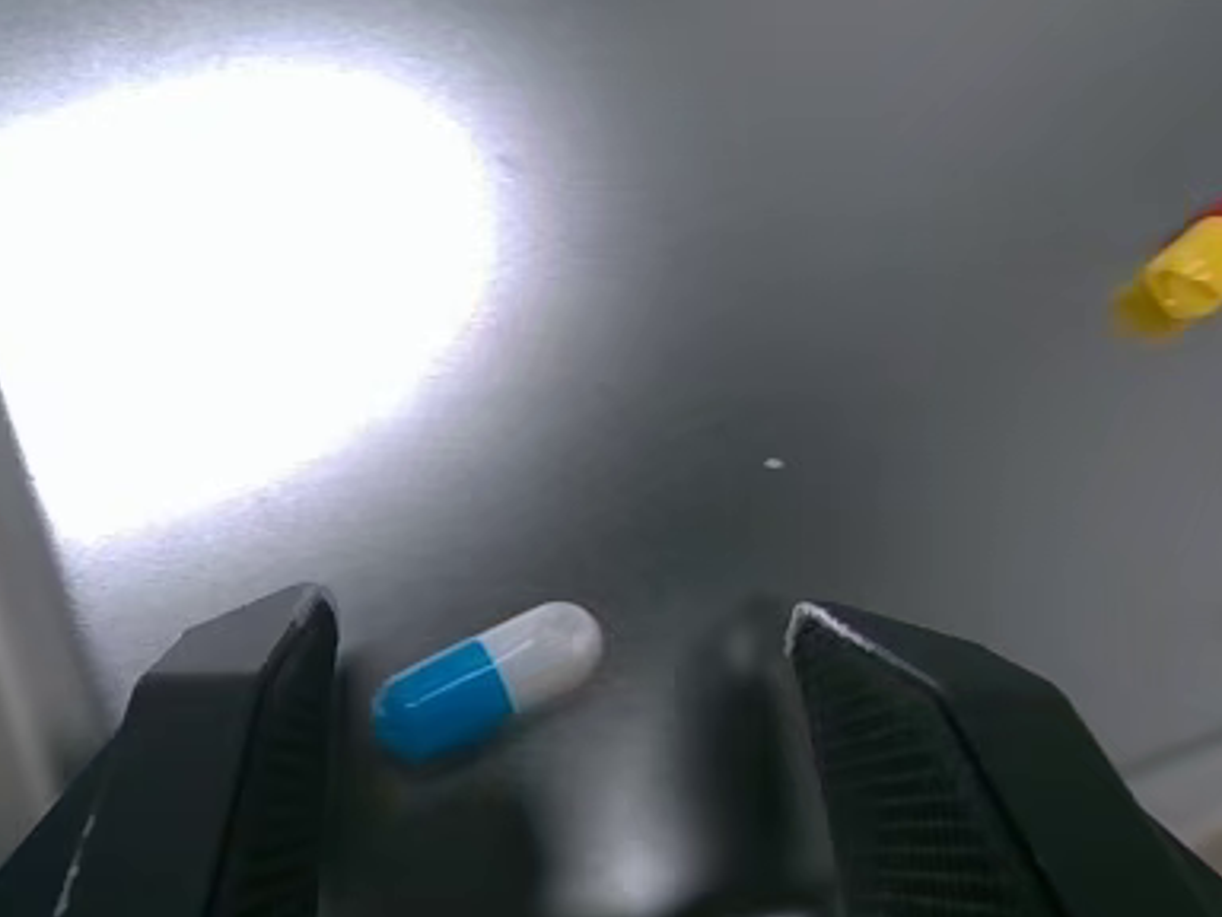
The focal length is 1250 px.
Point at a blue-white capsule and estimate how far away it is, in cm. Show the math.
Location: (440, 708)
Edge pixels: (377, 738), (599, 627)
Apparent size = sqrt((599 - 377)^2 + (738 - 627)^2) = 248 px
True size ≈ 2.3 cm
Depth = focal length * true size / apparent size = 1250 * 2.3 / 248 = 11.6 cm
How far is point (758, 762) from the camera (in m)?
0.113
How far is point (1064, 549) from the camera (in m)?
0.120
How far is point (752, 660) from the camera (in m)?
0.115
